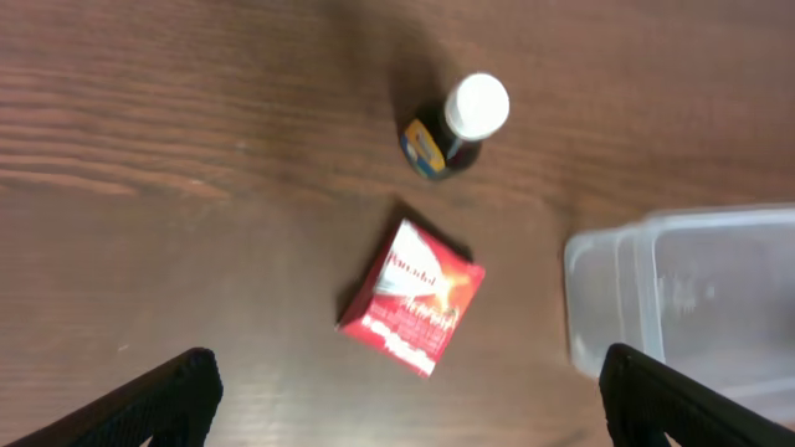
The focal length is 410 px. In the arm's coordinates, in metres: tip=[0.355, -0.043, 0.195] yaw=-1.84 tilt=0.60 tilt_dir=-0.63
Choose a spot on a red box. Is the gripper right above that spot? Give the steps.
Red box: at (413, 298)
Spot straight below the gripper: (333, 297)
Gap right in the picture ≈ 0.049 m
Gap up in the picture ≈ 0.001 m
Picture right, in the arm's axes = (cos(yaw), sin(yaw)) = (cos(-1.84), sin(-1.84)) = (-0.266, -0.964)
Picture up, in the arm's axes = (-sin(yaw), cos(yaw)) = (0.964, -0.266)
Move = gap right · picture right + gap up · picture up = 0.049 · (-0.266, -0.964) + 0.001 · (0.964, -0.266) = (-0.012, -0.048) m
New position = tip + move = (0.355, -0.043) + (-0.012, -0.048) = (0.343, -0.091) m
Distance to move = √((-0.012)² + (-0.048)²) = 0.049 m
Lined up (within 0.02 m)? 0.049 ≥ 0.02, so no
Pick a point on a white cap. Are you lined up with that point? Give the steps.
White cap: at (454, 124)
Spot straight below the gripper: (333, 297)
Gap right in the picture ≈ 0.055 m
Gap up in the picture ≈ 0.099 m
Picture right, in the arm's axes = (cos(yaw), sin(yaw)) = (cos(-1.84), sin(-1.84)) = (-0.266, -0.964)
Picture up, in the arm's axes = (-sin(yaw), cos(yaw)) = (0.964, -0.266)
Move = gap right · picture right + gap up · picture up = 0.055 · (-0.266, -0.964) + 0.099 · (0.964, -0.266) = (0.081, -0.079) m
New position = tip + move = (0.355, -0.043) + (0.081, -0.079) = (0.436, -0.122) m
Distance to move = √(0.081² + (-0.079)²) = 0.113 m
Lined up (within 0.02 m)? 0.113 ≥ 0.02, so no
